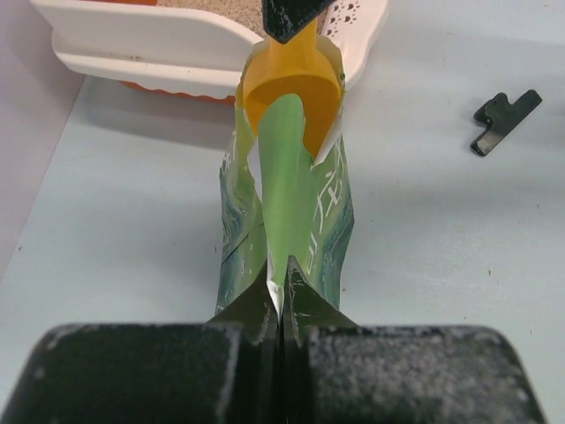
With the spot at (534, 35) set to zero depth, the spot at (56, 136) sits at 7.2cm.
With the spot at (503, 300) set to zero depth, the spot at (21, 243) sits at 11.1cm.
With the spot at (477, 374) set to zero depth, the spot at (531, 349) sits at 32.0cm.
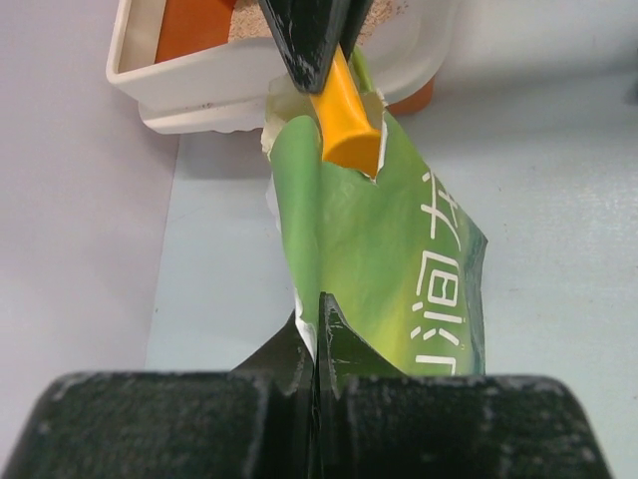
With the spot at (484, 57) set to zero depth, the spot at (179, 310) sits at 15.7cm.
With the spot at (578, 218) set to zero depth, the spot at (101, 225) sits at 17.1cm.
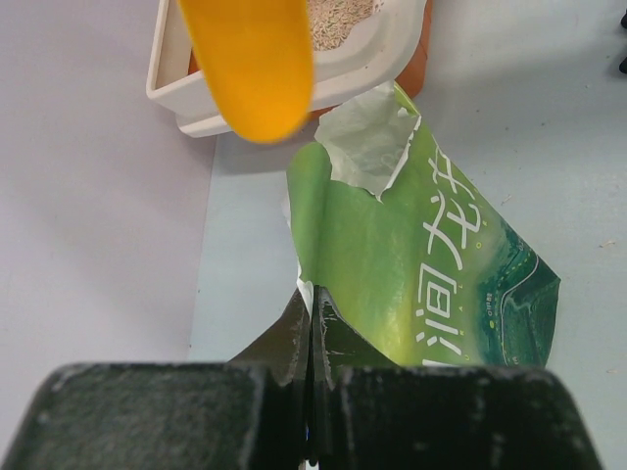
With the spot at (495, 34) set to zero depth, the spot at (72, 235) sits at 11.5cm.
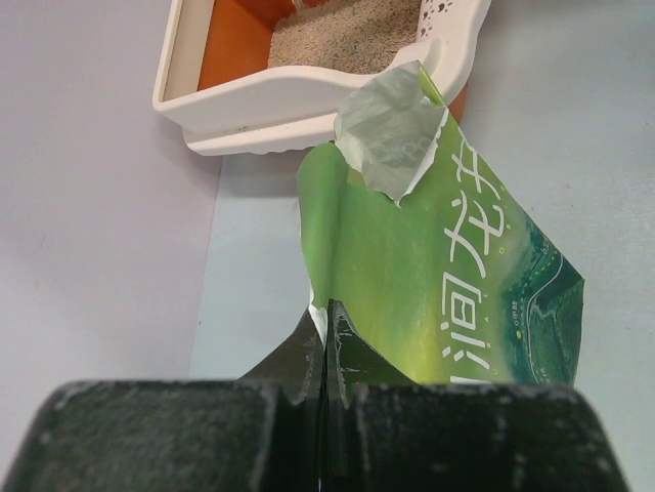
With the spot at (91, 211) set to zero depth, the spot at (190, 228) sits at 11.5cm.
